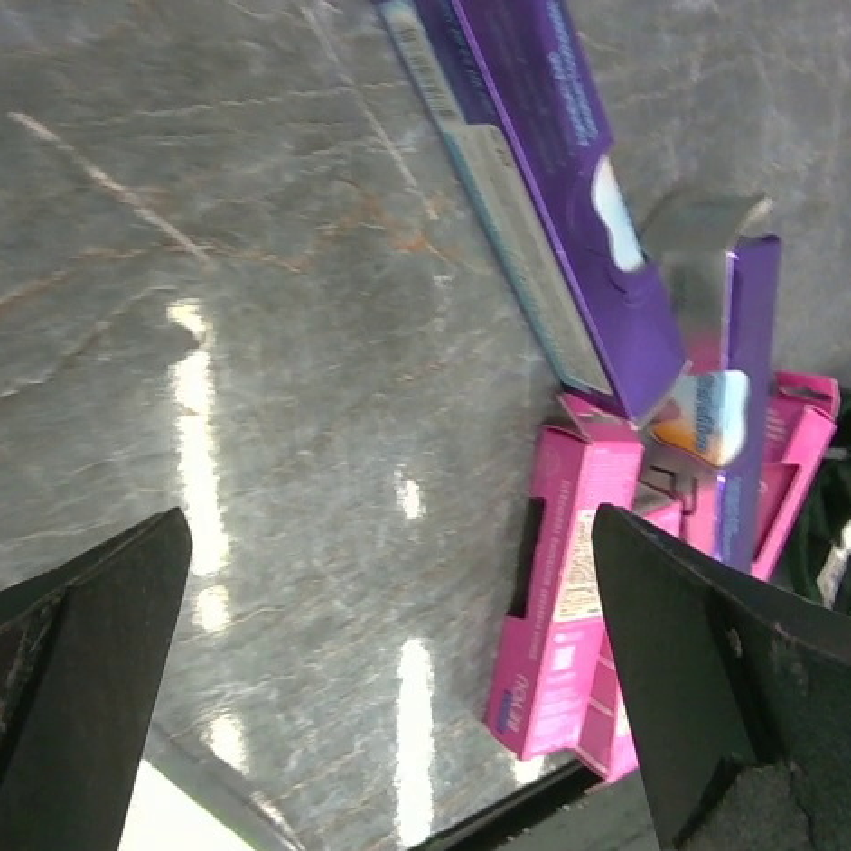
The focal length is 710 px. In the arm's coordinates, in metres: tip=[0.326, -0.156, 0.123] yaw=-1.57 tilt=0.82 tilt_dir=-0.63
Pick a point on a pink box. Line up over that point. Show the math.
Pink box: at (606, 748)
Going straight down, the gripper lands at: (215, 423)
Gap right in the image: about 0.197 m
Gap up in the image: about -0.202 m
Image right, in the arm's axes = (cos(yaw), sin(yaw)) = (cos(-1.57), sin(-1.57)) = (0.001, -1.000)
Image up, in the arm's axes = (-sin(yaw), cos(yaw)) = (1.000, 0.001)
Move = gap right * image right + gap up * image up = 0.197 * (0.001, -1.000) + (-0.202) * (1.000, 0.001) = (-0.202, -0.197) m
New position = tip + move = (0.326, -0.156) + (-0.202, -0.197) = (0.124, -0.353) m
Distance to move = sqrt((-0.202)^2 + (-0.197)^2) = 0.282 m
Already lined up (within 0.02 m)? 0.282 >= 0.02, so no
